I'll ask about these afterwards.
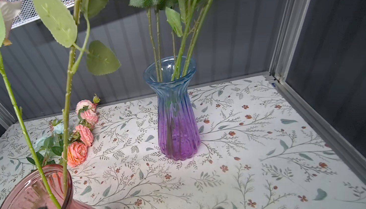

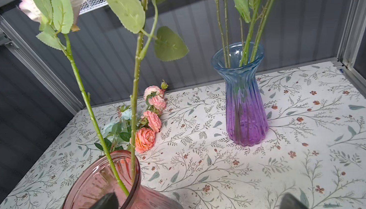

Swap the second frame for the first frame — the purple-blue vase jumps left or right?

Left.

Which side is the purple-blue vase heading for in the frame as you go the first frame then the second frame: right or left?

Right.

